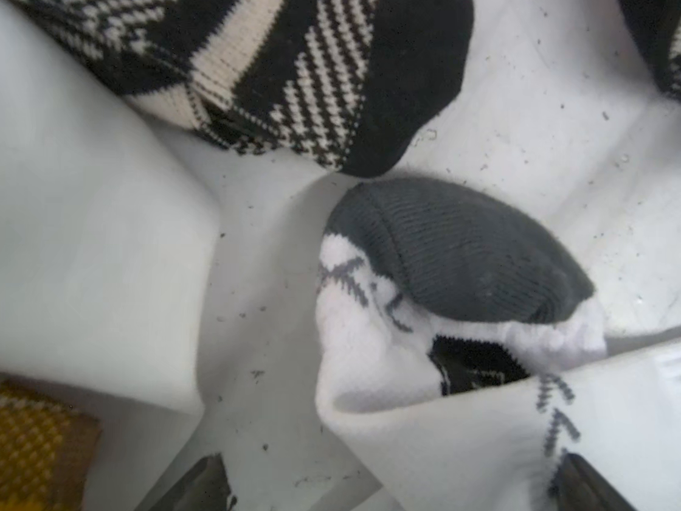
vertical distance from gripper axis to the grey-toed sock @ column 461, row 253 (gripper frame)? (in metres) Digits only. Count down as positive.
-0.039
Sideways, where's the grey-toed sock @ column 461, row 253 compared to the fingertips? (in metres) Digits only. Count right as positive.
0.022
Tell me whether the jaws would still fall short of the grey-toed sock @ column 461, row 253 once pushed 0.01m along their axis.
yes
